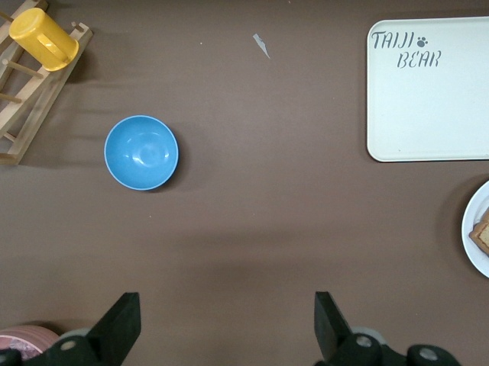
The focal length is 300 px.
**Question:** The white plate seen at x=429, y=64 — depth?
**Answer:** 22.0 in

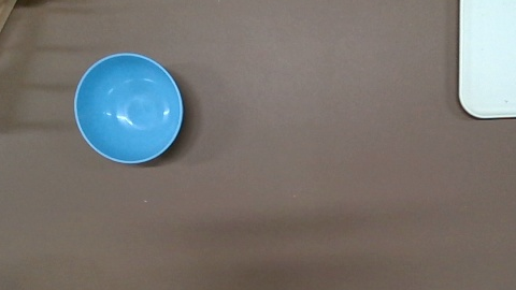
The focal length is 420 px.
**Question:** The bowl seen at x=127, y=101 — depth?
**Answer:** 21.5 in

